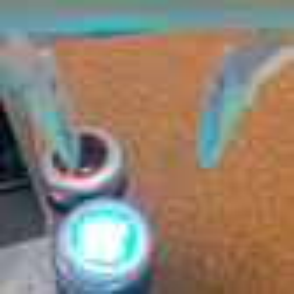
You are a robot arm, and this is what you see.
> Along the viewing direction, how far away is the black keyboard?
The black keyboard is at a depth of 1907 mm.
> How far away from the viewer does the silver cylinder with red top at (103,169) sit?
The distance from the camera to the silver cylinder with red top at (103,169) is 279 mm.
